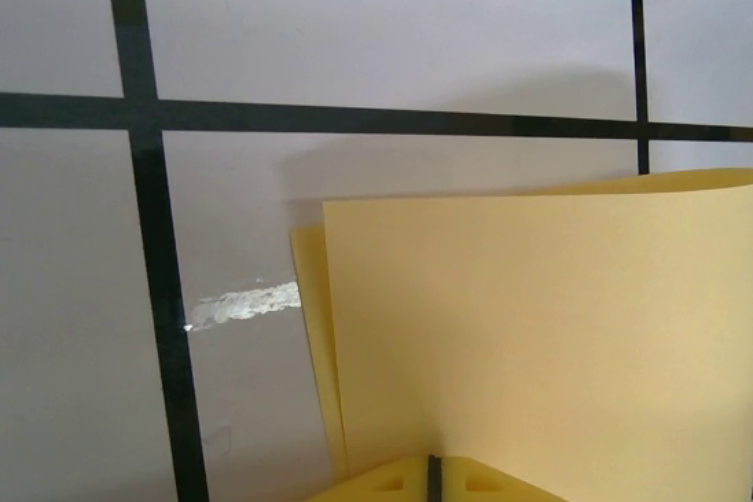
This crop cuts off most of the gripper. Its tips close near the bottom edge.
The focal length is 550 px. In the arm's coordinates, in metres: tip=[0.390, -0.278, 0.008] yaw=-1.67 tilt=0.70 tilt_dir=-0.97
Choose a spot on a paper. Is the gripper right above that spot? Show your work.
Paper: at (564, 337)
Where the gripper would land: (426, 478)
Offset right in the picture ≈ 0.022 m
Offset up in the picture ≈ 0.024 m
Picture right, in the arm's axes = (cos(yaw), sin(yaw)) = (cos(-1.67), sin(-1.67)) = (-0.099, -0.995)
Picture up, in the arm's axes = (-sin(yaw), cos(yaw)) = (0.995, -0.099)
Move = offset right * picture right + offset up * picture up = 0.022 * (-0.099, -0.995) + 0.024 * (0.995, -0.099) = (0.022, -0.024) m
Goal = tip + move = (0.390, -0.278) + (0.022, -0.024) = (0.412, -0.302) m
Length of the move = sqrt(0.022^2 + (-0.024)^2) = 0.033 m
Lined up (within 0.02 m)? 0.033 >= 0.02, so no
